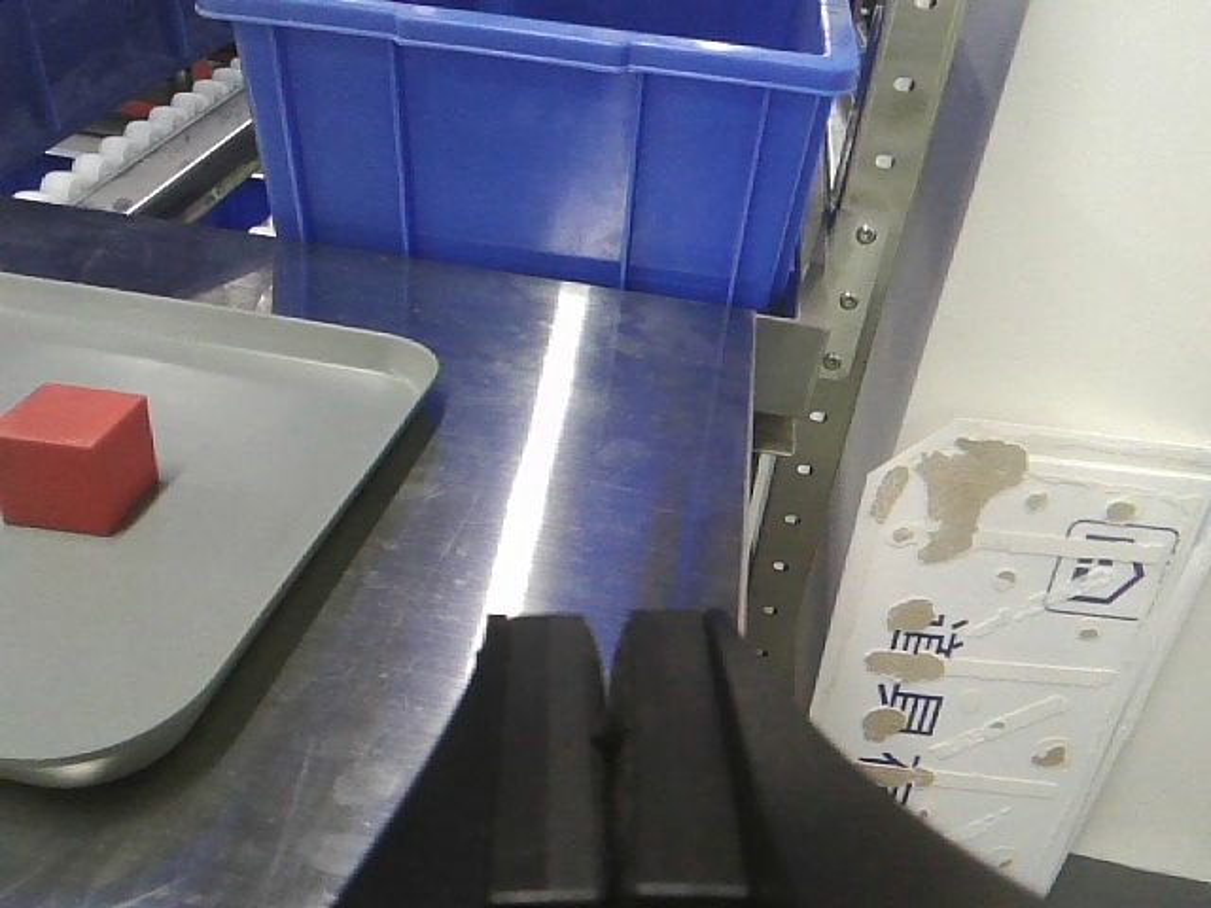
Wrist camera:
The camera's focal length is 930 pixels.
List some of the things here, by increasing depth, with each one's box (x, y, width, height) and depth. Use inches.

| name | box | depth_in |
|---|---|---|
| red cube | [0, 382, 159, 153] | 11.8 |
| gray tray | [0, 274, 437, 513] | 15.1 |
| blue plastic bin | [199, 0, 660, 308] | 19.7 |
| blue plastic bin | [0, 0, 231, 174] | 27.8 |
| white panel | [812, 422, 399, 471] | 33.1 |

